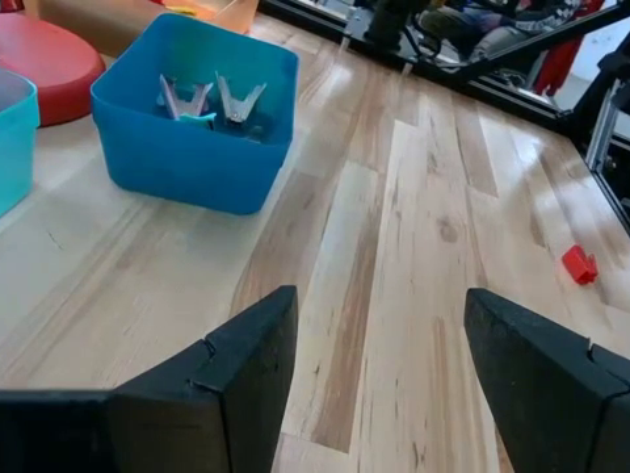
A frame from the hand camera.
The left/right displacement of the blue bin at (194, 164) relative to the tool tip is 11.0 centimetres left.
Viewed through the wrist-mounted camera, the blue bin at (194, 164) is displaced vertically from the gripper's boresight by 0.7 centimetres up.
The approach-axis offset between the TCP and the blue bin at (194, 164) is 18.4 centimetres.
